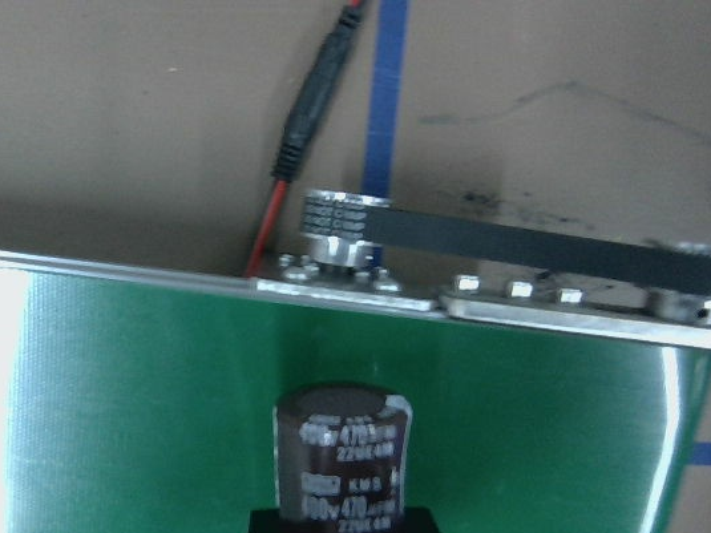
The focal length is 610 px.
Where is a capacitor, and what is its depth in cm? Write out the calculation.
Position in the image: (340, 432)
Edges: (279, 510), (403, 510)
Size in pixels = 403 − 279 = 124 px
Physical size ≈ 2.8 cm
Depth = focal length × physical size / size in pixels = 610 × 2.8 / 124 = 13.8 cm
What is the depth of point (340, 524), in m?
0.13
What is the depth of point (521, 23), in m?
0.21
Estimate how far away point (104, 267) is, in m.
0.16
